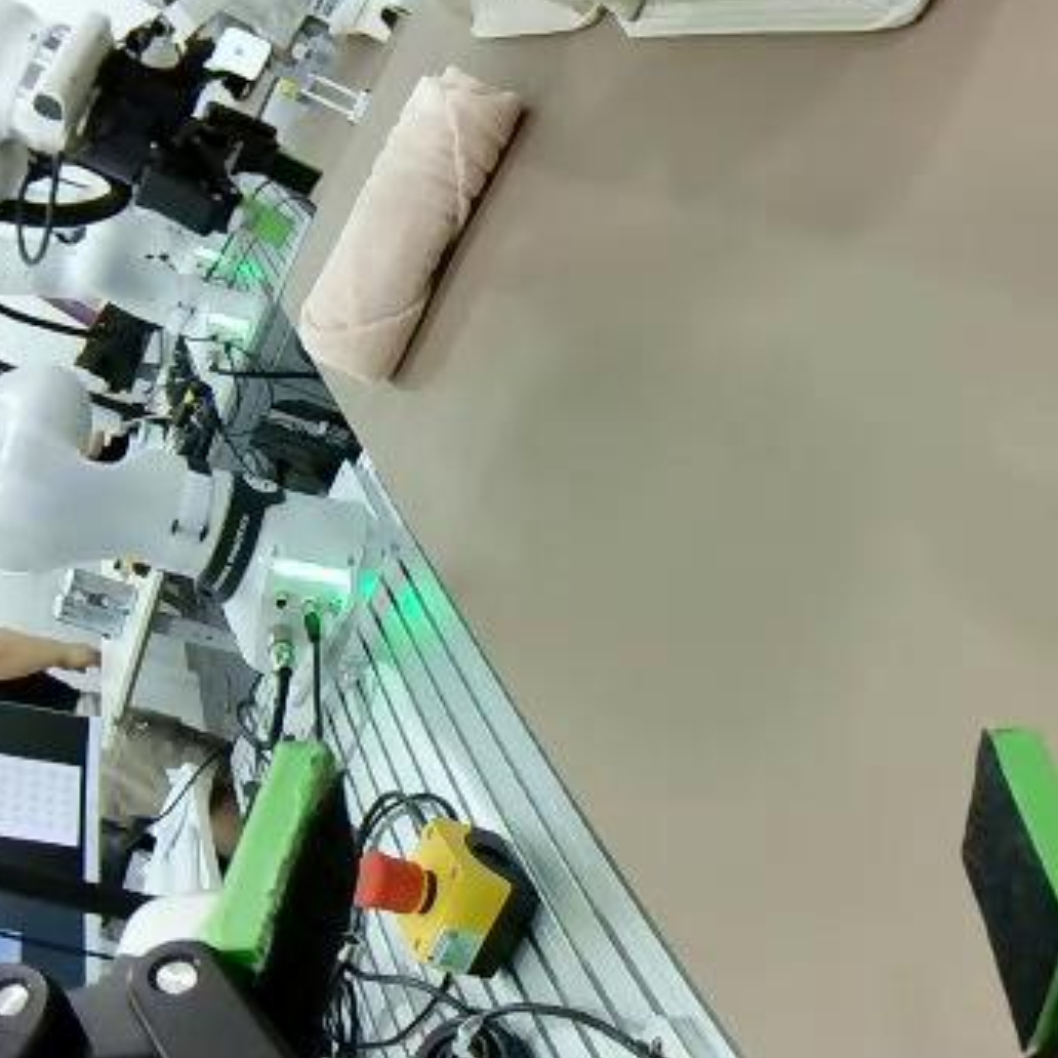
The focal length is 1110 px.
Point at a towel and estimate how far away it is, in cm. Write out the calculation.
Position in the image: (364, 309)
Edge pixels: (335, 367), (475, 80)
Size in pixels = √((475 − 335)² + (367 − 80)²) = 319 px
True size ≈ 21.3 cm
Distance = focal length × true size ÷ size in pixels = 1110 × 21.3 ÷ 319 = 74.1 cm
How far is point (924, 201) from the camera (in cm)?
36.6
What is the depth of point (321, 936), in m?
0.115
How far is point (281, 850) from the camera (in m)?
0.112
